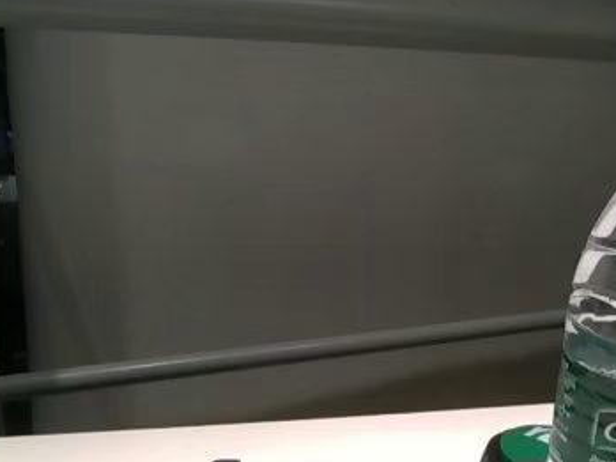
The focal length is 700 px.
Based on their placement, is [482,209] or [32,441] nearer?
[32,441]

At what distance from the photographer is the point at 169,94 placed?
84.5 centimetres

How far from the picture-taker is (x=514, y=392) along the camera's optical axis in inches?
43.67

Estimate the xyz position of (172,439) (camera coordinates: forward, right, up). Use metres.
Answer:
(0.466, -0.092, -0.142)

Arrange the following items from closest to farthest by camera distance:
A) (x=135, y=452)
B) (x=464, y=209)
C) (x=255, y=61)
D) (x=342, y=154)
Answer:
(x=135, y=452) < (x=255, y=61) < (x=342, y=154) < (x=464, y=209)

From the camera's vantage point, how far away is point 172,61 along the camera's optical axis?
2.755 feet

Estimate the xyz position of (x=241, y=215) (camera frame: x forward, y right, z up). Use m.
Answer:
(0.901, -0.084, 0.019)

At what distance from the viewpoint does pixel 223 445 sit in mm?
461

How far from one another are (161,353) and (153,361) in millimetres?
197

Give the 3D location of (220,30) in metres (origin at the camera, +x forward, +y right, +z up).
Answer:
(0.650, -0.079, 0.180)

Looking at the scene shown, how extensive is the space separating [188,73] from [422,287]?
44.0 centimetres

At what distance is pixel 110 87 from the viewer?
2.704 feet

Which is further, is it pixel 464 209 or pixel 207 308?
pixel 464 209

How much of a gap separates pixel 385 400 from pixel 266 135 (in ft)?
1.443

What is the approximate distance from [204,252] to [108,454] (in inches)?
18.29

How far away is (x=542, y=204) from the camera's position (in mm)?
1047

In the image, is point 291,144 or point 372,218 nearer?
point 291,144

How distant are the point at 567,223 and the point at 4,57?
0.808 metres

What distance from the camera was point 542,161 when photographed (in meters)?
1.031

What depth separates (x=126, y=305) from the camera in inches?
34.55

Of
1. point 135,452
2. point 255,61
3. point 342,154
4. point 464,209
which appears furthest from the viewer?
point 464,209

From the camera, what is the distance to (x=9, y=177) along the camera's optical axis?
823 millimetres

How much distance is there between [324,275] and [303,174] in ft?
0.469
